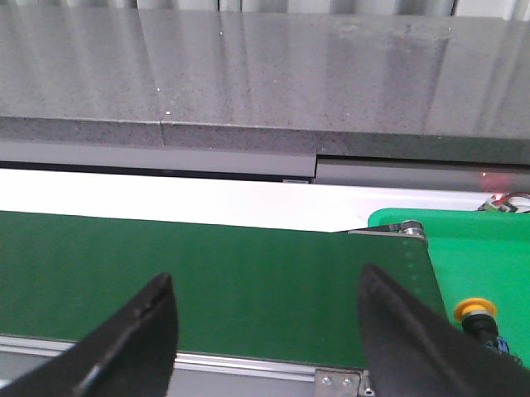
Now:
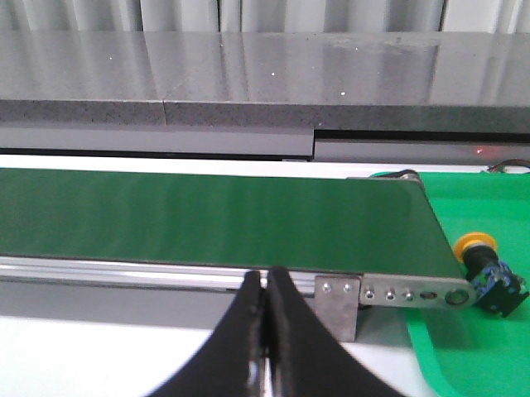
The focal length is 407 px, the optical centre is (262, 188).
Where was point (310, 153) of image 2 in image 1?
[311, 174]
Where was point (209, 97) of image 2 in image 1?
[208, 117]
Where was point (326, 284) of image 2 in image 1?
[326, 378]
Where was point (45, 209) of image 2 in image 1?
[42, 271]
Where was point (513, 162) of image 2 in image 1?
[520, 194]
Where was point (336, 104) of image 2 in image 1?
[340, 130]
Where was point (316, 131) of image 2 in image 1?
[319, 155]
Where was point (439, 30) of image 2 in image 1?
[452, 13]
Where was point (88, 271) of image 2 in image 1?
hidden
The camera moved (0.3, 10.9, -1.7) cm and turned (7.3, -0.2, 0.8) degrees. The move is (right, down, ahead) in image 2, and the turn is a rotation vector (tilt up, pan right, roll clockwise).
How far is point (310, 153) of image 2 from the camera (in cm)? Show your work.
Same point in image 1: (311, 174)
Lens distortion: small
With the camera's turn undone = (311, 174) rotated by (-7.3, 0.2, -0.8) degrees = (313, 225)
Shift in y = 225 - 153 = 72 px
Pixels from centre = 225 - 188 = 37 px
Depth = (focal length * move down - pixels from centre * move ahead) / shift = (407 * 10.9 - 37 * (-1.7)) / 72 = (4436.3 - (-62.9)) / 72 = 4499.2 / 72 = 62.5 cm
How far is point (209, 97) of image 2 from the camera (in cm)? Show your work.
Same point in image 1: (208, 117)
Lens distortion: small
With the camera's turn undone = (208, 117) rotated by (-7.3, 0.2, -0.8) degrees = (210, 170)
Shift in y = 170 - 97 = 73 px
Pixels from centre = 170 - 188 = -18 px
Depth = (focal length * move down - pixels from centre * move ahead) / shift = (407 * 10.9 - (-18) * (-1.7)) / 73 = (4436.3 - 30.6) / 73 = 4405.7 / 73 = 60.4 cm
